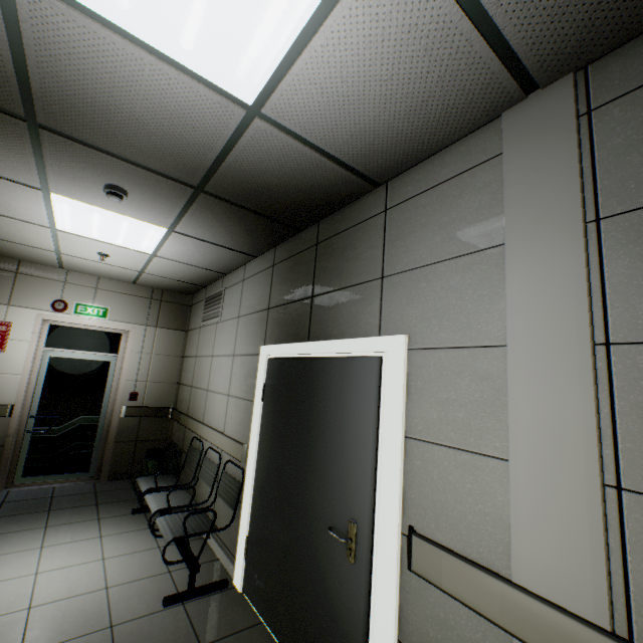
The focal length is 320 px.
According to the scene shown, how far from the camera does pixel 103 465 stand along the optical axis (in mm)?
5250

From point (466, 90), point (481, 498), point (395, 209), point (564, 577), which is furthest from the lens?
point (395, 209)

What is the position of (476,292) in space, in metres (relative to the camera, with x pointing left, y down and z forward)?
(-0.77, -0.14, 1.60)

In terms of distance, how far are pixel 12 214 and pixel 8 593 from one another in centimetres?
341

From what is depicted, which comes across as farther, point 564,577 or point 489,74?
point 489,74

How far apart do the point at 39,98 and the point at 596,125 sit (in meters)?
2.75

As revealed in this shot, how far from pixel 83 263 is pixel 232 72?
447cm

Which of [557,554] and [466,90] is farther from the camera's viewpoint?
[466,90]

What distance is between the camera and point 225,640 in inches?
91.1

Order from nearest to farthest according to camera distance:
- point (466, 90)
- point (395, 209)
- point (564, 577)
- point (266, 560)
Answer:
point (564, 577) → point (466, 90) → point (395, 209) → point (266, 560)

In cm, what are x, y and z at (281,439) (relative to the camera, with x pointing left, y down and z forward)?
(34, 100, 272)

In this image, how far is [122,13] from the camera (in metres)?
1.31

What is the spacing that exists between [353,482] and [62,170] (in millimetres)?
3070

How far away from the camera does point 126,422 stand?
5473mm

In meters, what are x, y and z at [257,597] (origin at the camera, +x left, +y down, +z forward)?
(0.52, 2.23, 2.60)

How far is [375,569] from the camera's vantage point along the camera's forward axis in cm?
175

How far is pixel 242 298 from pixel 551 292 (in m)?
3.40

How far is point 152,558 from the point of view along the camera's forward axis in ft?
10.6

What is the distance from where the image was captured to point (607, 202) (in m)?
1.24

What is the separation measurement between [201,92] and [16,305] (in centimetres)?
512

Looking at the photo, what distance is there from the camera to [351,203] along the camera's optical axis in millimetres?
2576

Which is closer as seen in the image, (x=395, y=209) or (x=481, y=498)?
(x=481, y=498)

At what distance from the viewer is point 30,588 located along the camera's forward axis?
2.67 meters
